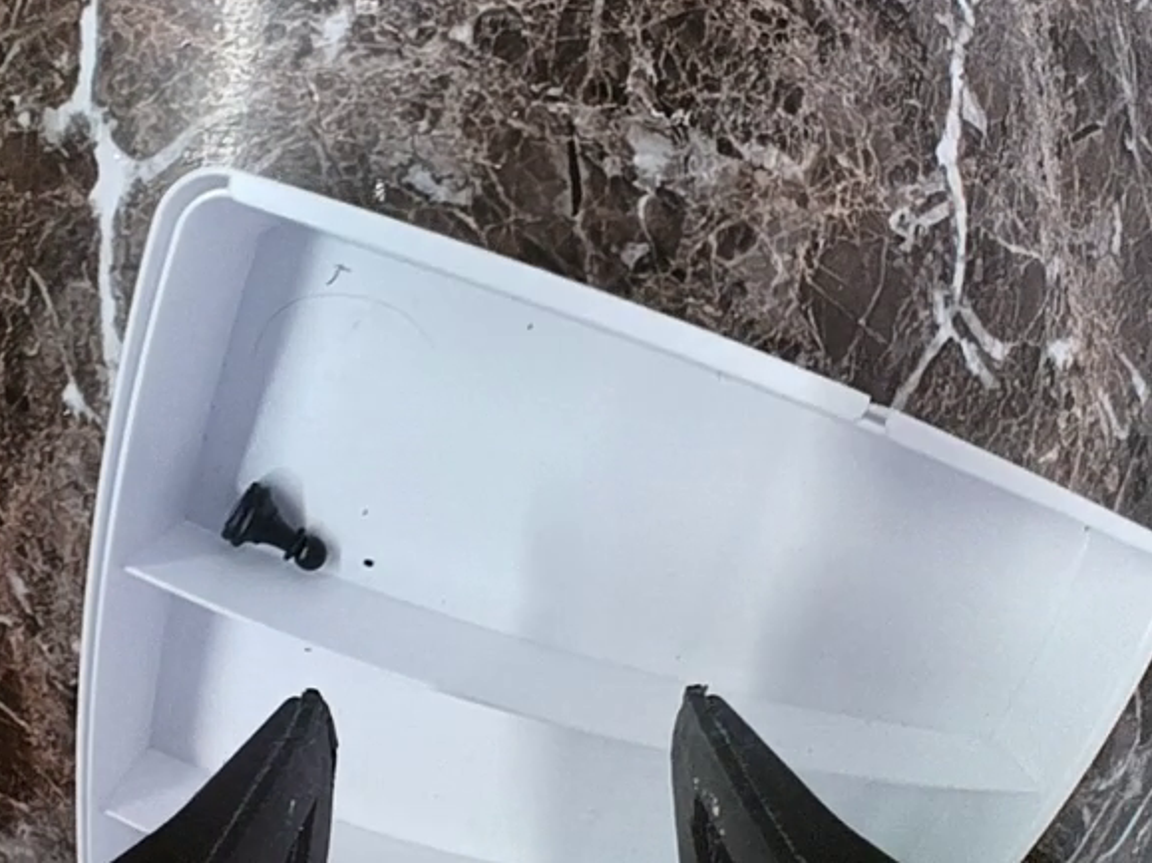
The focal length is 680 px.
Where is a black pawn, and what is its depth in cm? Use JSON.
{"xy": [255, 519], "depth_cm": 14.7}
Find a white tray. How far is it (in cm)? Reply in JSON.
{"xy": [609, 510], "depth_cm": 15.5}
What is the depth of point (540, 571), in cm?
15.7
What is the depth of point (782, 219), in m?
0.150
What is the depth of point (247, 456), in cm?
15.2
